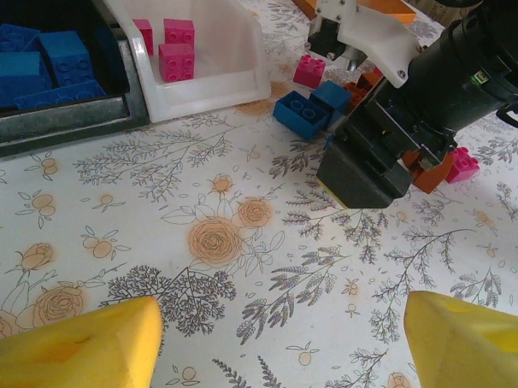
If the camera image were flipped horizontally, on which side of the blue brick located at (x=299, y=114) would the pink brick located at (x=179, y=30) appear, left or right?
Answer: right
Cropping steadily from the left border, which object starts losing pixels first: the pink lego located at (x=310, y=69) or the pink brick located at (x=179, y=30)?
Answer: the pink brick
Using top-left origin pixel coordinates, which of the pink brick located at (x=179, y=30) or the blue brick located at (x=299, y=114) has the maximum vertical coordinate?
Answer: the blue brick
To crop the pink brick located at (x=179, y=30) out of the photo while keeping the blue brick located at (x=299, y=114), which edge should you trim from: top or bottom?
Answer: top
